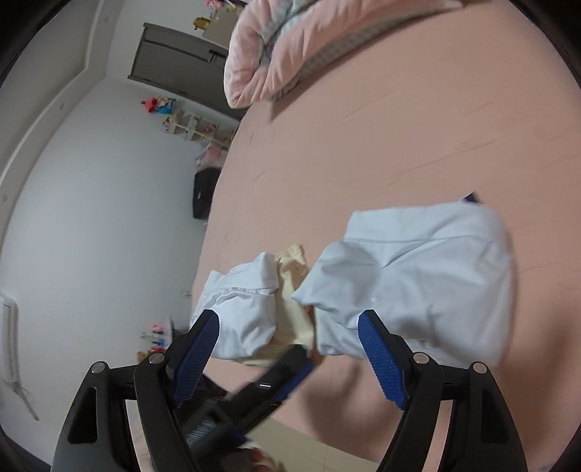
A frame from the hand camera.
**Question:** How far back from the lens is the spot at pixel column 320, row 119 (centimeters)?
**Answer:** 47.4 cm

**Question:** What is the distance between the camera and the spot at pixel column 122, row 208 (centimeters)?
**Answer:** 158.5 cm

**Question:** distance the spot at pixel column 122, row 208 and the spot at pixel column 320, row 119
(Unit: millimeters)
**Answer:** 1958 mm

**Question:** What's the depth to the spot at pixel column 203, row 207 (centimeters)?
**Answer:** 192.7 cm

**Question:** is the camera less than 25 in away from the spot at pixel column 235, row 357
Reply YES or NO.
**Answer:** YES

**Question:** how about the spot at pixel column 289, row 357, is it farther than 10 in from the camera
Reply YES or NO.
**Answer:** NO

